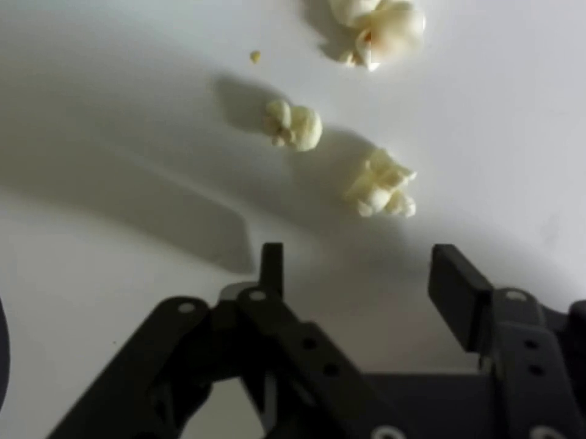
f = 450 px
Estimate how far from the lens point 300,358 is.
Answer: Around 9.0 cm.
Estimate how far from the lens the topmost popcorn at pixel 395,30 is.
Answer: Around 14.6 cm.
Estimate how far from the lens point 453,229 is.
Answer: Around 17.5 cm.
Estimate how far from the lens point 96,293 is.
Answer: Around 17.2 cm.
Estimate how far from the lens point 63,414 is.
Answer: Around 18.2 cm.
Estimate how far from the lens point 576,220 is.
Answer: Around 17.8 cm.
